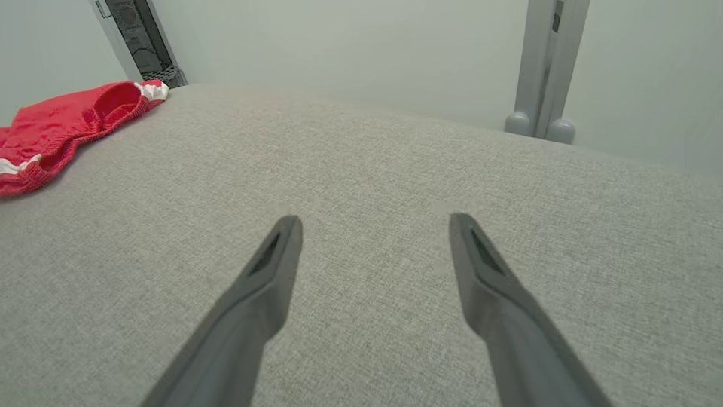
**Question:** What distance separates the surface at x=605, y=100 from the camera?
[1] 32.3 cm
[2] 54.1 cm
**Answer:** 2

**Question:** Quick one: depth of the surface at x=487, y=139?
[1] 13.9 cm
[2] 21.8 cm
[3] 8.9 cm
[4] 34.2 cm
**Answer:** 4

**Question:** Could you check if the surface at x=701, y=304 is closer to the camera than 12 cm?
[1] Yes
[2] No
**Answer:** 2

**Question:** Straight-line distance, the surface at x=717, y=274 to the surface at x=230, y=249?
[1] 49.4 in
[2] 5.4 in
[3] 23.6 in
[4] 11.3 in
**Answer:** 4

